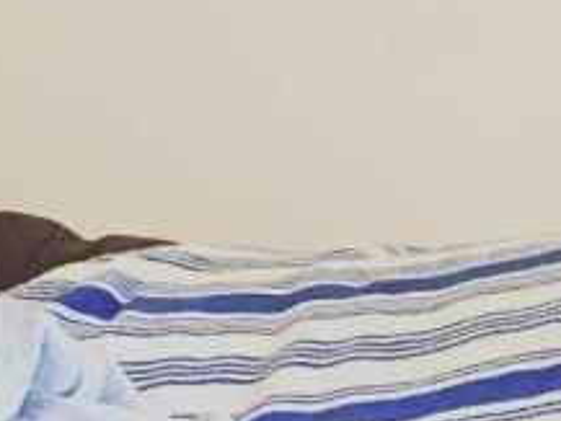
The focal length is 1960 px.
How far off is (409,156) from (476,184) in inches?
2.4

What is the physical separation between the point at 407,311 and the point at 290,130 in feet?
1.31

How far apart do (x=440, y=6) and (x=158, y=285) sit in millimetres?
404

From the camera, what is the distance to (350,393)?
3.86 ft

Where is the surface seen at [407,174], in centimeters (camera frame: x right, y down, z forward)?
(10, -3, 155)

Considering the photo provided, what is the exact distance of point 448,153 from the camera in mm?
1546

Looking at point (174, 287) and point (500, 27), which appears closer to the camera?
point (174, 287)

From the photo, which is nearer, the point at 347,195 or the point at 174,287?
the point at 174,287

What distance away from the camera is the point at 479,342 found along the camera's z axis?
3.87 ft

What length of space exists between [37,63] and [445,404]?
2.20 feet

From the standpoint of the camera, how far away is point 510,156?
5.01ft

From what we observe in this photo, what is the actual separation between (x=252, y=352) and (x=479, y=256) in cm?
16

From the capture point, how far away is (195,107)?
163 centimetres

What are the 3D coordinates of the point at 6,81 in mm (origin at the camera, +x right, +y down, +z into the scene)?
(-239, -113, 1706)

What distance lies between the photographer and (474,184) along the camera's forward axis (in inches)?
60.4

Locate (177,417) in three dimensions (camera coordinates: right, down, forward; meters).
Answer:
(-0.06, 0.13, 1.18)

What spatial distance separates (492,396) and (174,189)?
1.77 feet

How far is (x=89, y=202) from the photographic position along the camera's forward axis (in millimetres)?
1655

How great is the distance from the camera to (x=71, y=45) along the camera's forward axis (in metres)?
1.70

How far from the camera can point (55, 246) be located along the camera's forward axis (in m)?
1.39
